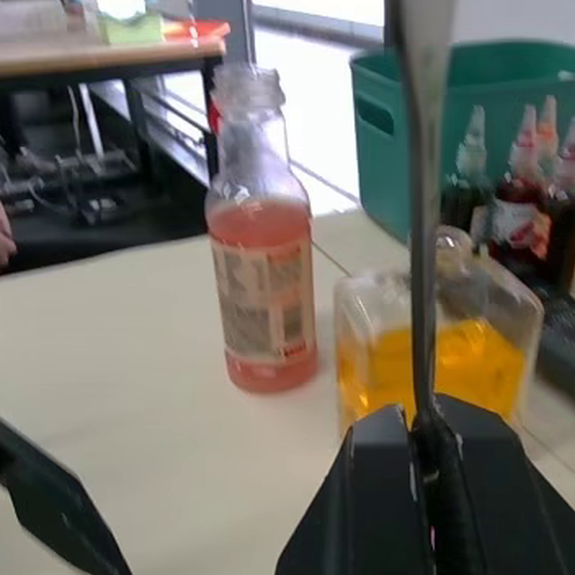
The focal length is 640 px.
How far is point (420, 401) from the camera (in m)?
0.091
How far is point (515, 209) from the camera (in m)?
0.501
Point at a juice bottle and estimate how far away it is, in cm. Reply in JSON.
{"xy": [258, 209], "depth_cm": 36.1}
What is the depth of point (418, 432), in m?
0.088
